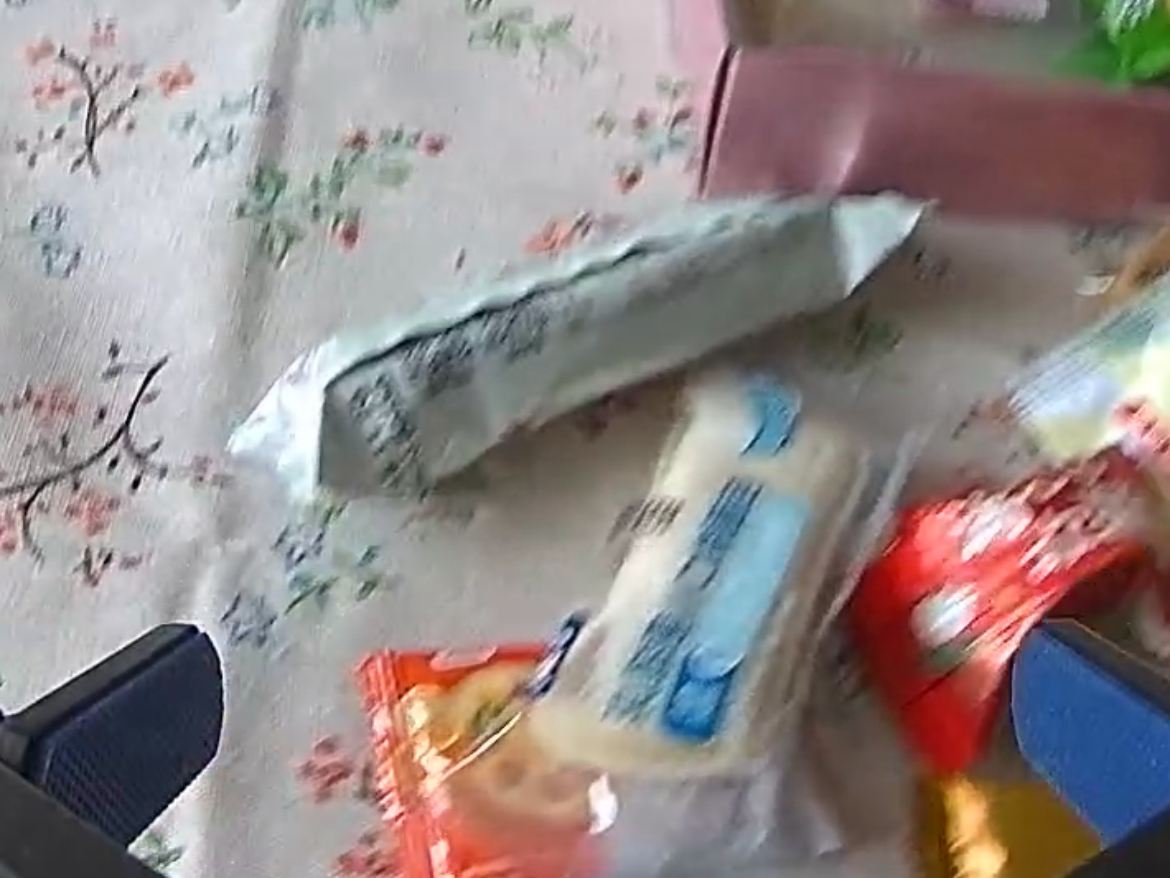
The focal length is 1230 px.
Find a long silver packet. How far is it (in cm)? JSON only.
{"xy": [562, 341], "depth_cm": 22.6}
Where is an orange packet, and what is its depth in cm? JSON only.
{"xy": [480, 786], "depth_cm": 17.8}
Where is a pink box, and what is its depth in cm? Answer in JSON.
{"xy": [1106, 160], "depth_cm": 27.7}
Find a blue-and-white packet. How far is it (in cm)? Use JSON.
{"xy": [727, 597], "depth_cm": 19.1}
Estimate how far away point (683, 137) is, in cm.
30.0
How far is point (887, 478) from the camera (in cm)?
24.1
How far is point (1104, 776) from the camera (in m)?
0.11
